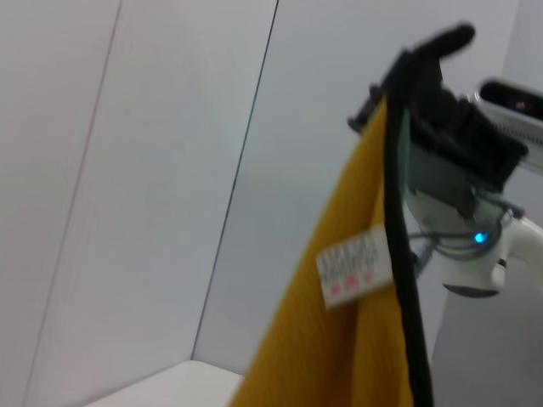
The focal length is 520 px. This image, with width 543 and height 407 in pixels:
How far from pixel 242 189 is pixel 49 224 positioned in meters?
0.438

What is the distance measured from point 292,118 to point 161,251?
33.3 centimetres

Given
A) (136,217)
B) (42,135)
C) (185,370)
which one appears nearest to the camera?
(42,135)

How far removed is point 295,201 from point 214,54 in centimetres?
27.5

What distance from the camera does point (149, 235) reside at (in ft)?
2.252

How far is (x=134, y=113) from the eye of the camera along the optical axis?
0.602 meters

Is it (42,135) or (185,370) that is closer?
(42,135)

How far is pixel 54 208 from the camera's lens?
0.510 metres

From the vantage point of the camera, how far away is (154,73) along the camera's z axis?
623mm

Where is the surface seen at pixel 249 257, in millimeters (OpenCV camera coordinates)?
(-38, 94, 891)

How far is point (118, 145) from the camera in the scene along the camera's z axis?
58.4 centimetres

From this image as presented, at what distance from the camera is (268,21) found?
90.8cm

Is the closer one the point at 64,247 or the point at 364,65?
the point at 64,247

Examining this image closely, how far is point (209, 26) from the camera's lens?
72.4 cm

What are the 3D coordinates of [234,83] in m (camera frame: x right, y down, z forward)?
(-0.059, -0.194, 0.839)

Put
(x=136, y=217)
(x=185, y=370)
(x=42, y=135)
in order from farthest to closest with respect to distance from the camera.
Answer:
(x=185, y=370) → (x=136, y=217) → (x=42, y=135)

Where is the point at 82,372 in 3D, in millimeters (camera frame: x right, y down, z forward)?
(-222, 199, 610)

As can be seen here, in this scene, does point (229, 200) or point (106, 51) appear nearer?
point (106, 51)

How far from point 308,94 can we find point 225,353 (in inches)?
18.33

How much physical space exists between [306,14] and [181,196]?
40.6 centimetres

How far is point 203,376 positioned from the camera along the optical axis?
820 mm

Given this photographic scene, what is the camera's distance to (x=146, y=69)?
0.606 meters

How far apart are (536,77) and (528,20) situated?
96mm
